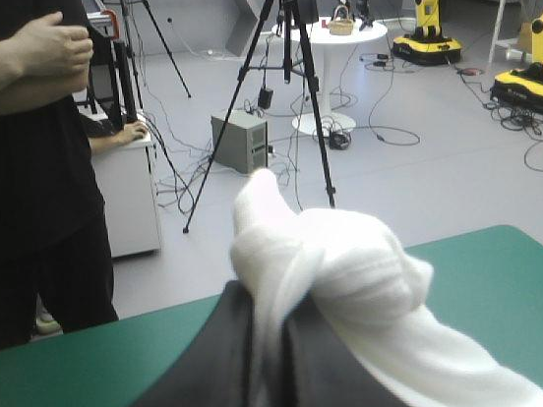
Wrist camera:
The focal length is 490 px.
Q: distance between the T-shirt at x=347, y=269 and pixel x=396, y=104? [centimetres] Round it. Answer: Approximately 410 centimeters.
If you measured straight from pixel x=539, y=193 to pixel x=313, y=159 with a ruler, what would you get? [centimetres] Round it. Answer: Approximately 131 centimeters.
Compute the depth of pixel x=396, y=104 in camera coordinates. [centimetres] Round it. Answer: Approximately 400 centimeters.
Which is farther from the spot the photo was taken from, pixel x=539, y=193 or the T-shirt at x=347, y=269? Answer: Pixel x=539, y=193.
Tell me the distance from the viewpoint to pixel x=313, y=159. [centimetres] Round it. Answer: Approximately 314 centimeters.
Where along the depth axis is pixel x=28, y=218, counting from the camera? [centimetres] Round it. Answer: Approximately 94 centimeters.
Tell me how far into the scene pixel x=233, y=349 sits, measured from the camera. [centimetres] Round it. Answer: Approximately 8 centimeters.
